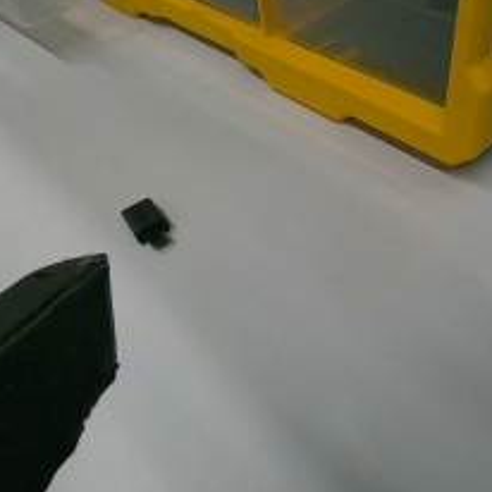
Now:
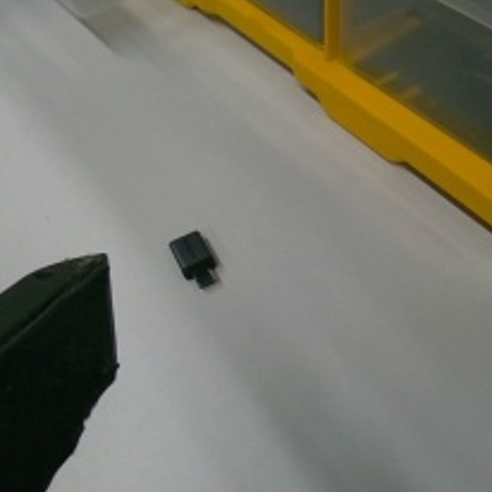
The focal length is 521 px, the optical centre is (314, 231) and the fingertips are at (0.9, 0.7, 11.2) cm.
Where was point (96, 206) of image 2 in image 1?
[51, 193]
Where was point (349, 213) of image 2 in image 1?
[300, 169]
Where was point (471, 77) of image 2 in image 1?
[400, 28]
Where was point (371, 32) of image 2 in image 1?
[306, 6]
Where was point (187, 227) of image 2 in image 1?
[138, 196]
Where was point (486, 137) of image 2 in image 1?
[419, 76]
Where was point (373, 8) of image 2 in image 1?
out of view
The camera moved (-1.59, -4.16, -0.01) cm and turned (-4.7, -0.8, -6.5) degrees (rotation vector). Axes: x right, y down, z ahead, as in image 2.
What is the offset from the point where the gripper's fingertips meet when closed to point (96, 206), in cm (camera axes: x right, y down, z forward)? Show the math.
Match in image 1: (51, 193)
Lens distortion: small
Corrected for the turn = (51, 193) rotated by (4.7, 0.8, 6.5) degrees = (65, 121)
Disparity in y = 121 - 206 = -85 px
Pixels from centre = 121 - 231 = -110 px
Depth = (focal length * move down - pixels from centre * move ahead) / disparity = (521 * (-4.16) - (-110) * (-0.01)) / (-85) = (-2167.36 - 1.1) / (-85) = -2168.46 / (-85) = 25.5 cm
Right of the camera = (x - centre x) * depth / focal length = (96 - 314) * 25.5 / 521 = -10.7 cm
Down from the camera = (y - centre y) * depth / focal length = (206 - 231) * 25.5 / 521 = -1.2 cm
From the fingertips = (right, down, depth) - fingertips = (-10.7, -1.2, 25.5) - (0.9, 0.7, 11.2) = (-11.6, -1.9, 14.3) cm
Between the fingers? no
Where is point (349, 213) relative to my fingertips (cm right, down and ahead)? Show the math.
Match in image 1: (300, 169)
Lens distortion: small
Corrected for the turn = (300, 169) rotated by (4.7, 0.8, 6.5) degrees = (317, 124)
Disparity in y = 124 - 213 = -89 px
Pixels from centre = 124 - 231 = -107 px
Depth = (focal length * move down - pixels from centre * move ahead) / disparity = (521 * (-4.16) - (-107) * (-0.01)) / (-89) = (-2167.36 - 1.07) / (-89) = -2168.43 / (-89) = 24.4 cm
Right of the camera = (x - centre x) * depth / focal length = (349 - 314) * 24.4 / 521 = 1.6 cm
Down from the camera = (y - centre y) * depth / focal length = (213 - 231) * 24.4 / 521 = -0.8 cm
From the fingertips = (right, down, depth) - fingertips = (1.6, -0.8, 24.4) - (0.9, 0.7, 11.2) = (0.7, -1.5, 13.2) cm
Between the fingers? no
